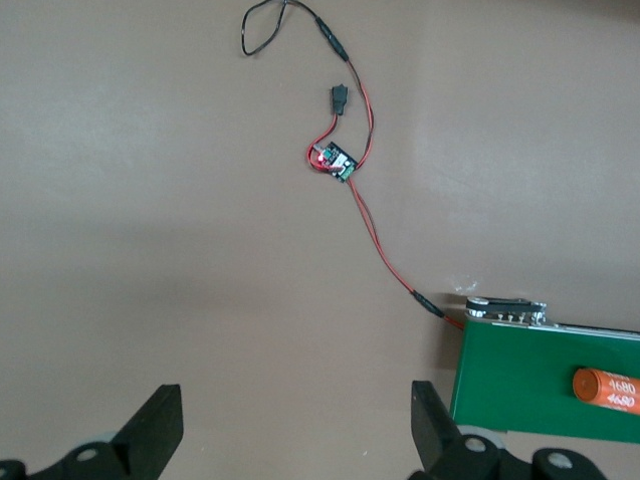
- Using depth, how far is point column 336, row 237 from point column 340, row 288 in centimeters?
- around 7.6 centimetres
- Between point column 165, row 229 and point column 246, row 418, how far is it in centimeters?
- around 31.1 centimetres
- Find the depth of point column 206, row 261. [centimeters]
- around 56.5 centimetres
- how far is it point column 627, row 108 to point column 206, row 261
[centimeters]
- around 63.8 centimetres
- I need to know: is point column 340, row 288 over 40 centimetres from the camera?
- yes
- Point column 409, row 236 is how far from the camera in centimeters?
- around 56.3 centimetres
